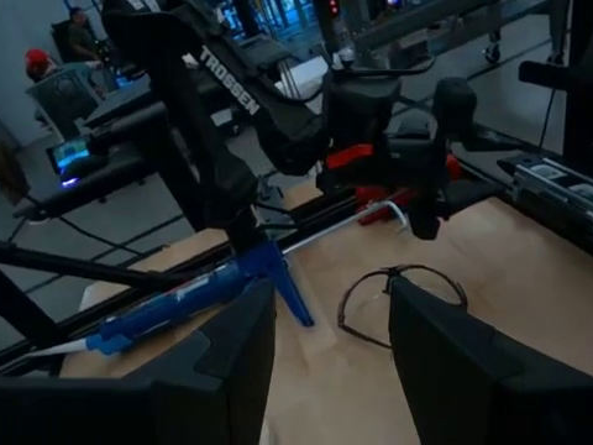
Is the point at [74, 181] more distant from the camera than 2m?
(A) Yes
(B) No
B
